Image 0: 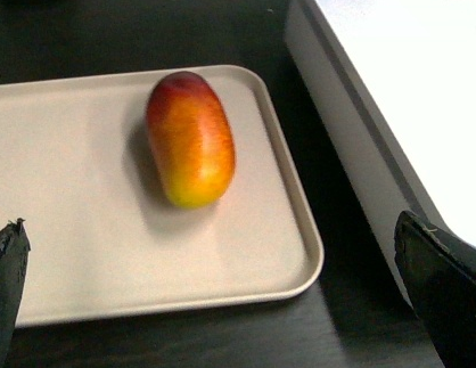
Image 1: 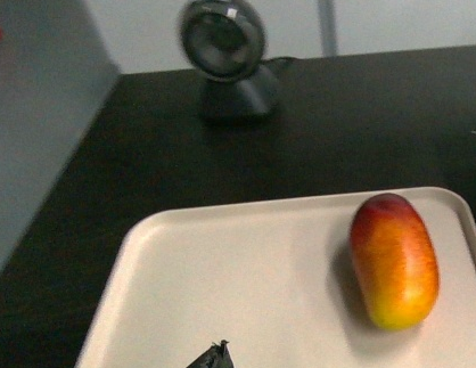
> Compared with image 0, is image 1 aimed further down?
no
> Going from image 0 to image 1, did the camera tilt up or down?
up
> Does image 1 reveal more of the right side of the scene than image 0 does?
no
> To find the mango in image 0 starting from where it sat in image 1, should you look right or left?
left
